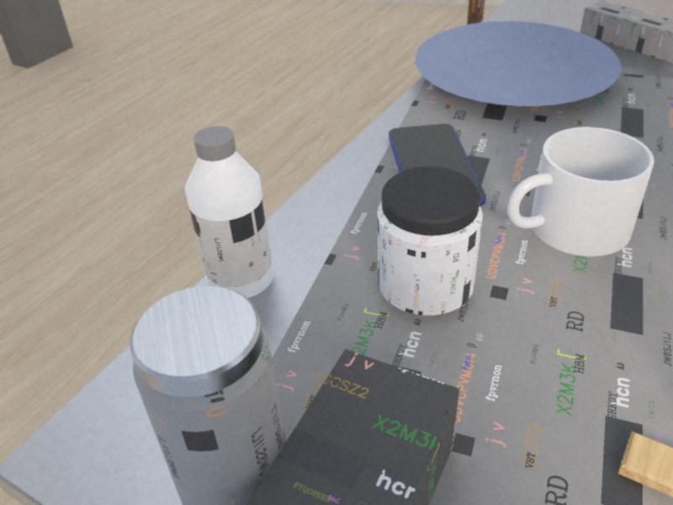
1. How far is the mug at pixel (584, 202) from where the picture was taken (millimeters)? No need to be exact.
550 millimeters, roughly.
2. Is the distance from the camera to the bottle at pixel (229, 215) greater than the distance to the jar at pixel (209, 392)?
yes
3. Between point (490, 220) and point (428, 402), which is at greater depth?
My answer is point (490, 220).
